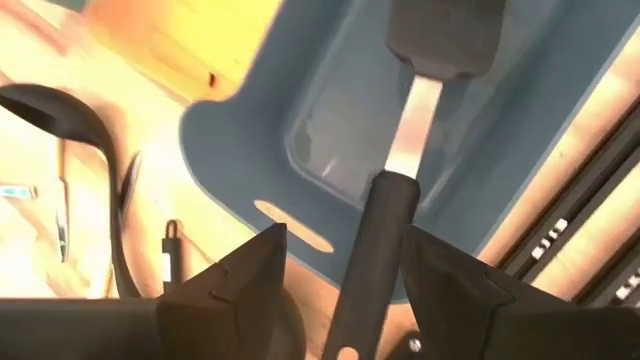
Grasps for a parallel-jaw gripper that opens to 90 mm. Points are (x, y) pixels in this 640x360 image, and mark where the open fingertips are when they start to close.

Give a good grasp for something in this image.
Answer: [[152, 264], [199, 255]]

